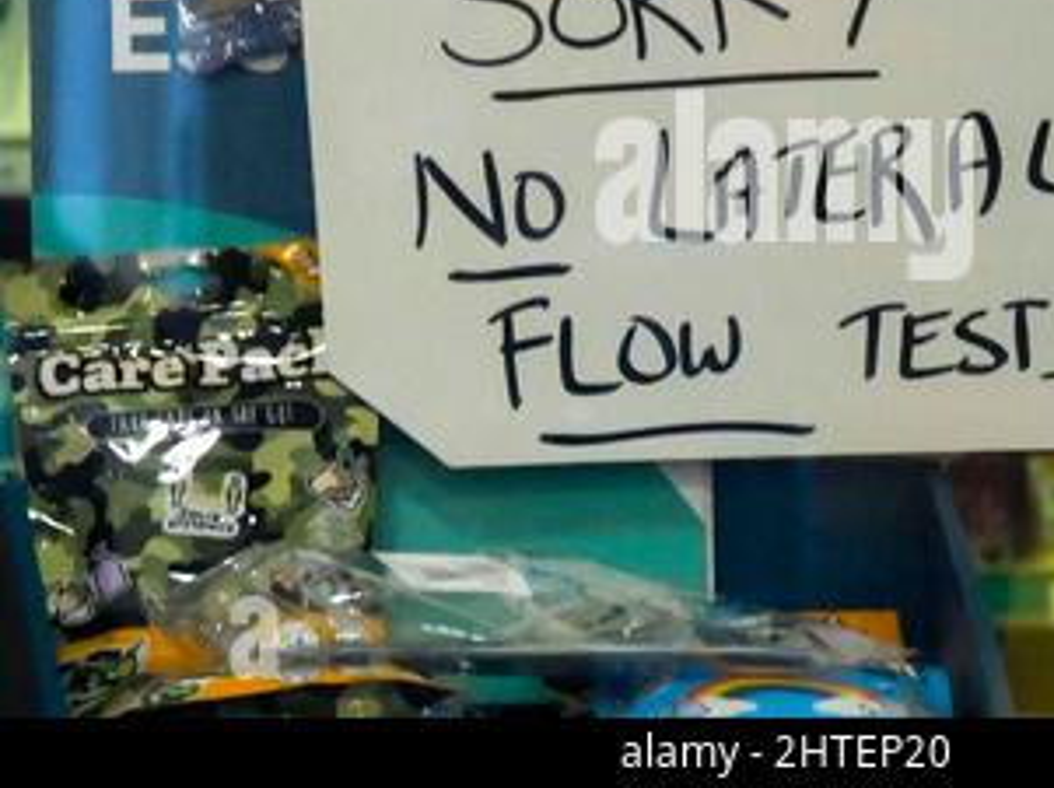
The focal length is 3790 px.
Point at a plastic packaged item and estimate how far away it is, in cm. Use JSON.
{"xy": [481, 621], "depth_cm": 106.7}
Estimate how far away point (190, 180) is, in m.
1.081
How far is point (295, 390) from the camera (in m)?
1.068
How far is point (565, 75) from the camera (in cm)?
105.5
